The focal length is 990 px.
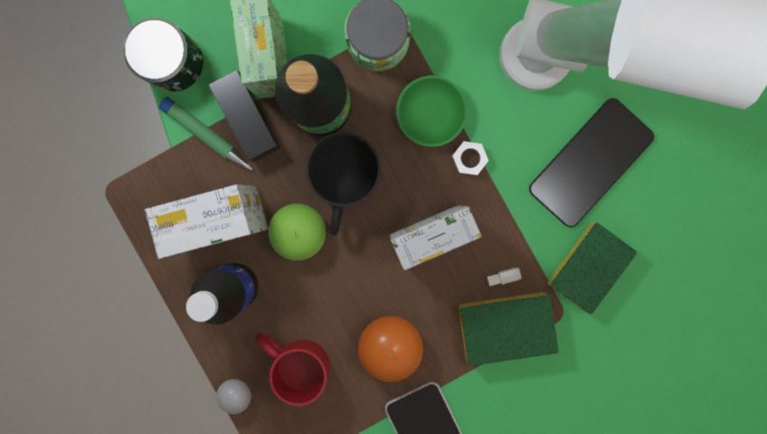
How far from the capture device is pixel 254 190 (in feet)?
4.00

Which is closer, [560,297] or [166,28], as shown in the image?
[166,28]

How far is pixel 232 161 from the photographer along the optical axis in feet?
4.07

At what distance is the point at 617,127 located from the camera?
1240mm

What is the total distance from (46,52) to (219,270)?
104.0 centimetres

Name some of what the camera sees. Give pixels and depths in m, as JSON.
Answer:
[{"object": "bowl", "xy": [431, 110], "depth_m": 1.244}, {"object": "bottle", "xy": [222, 294], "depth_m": 1.072}]

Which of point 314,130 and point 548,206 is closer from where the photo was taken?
point 314,130

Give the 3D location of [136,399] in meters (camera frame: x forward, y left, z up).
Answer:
(1.975, 0.492, -0.362)

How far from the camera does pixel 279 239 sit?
119.2cm

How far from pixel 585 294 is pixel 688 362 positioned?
166mm

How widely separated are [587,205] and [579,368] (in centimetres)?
20.6

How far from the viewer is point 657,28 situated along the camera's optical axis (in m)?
0.51

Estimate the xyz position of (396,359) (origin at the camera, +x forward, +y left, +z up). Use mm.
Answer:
(1182, -16, -169)

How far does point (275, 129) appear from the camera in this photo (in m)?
1.25

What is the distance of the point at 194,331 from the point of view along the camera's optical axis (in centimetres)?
125.4

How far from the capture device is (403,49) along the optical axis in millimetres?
1168

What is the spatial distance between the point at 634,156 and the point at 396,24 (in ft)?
1.13
